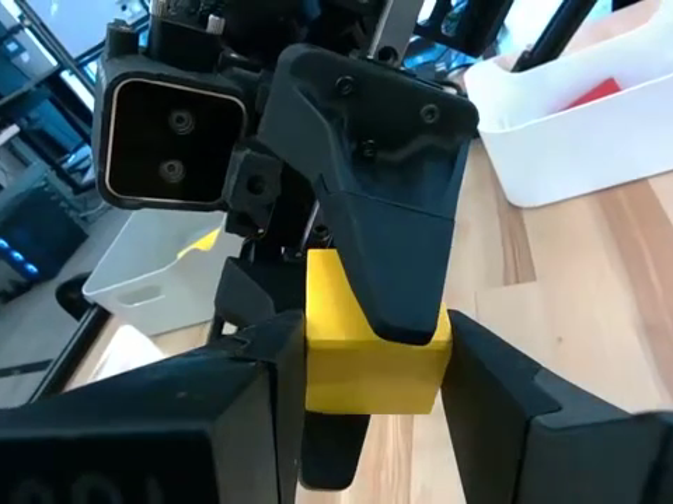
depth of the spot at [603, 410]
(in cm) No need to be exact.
Depth: 6 centimeters.
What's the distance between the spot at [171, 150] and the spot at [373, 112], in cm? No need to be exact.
Around 7 centimeters.
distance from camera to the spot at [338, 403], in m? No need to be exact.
That's 0.10 meters.
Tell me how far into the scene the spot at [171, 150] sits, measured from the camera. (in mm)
144 millimeters.
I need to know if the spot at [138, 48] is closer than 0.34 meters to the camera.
yes
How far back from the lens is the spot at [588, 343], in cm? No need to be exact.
About 27 centimeters from the camera.
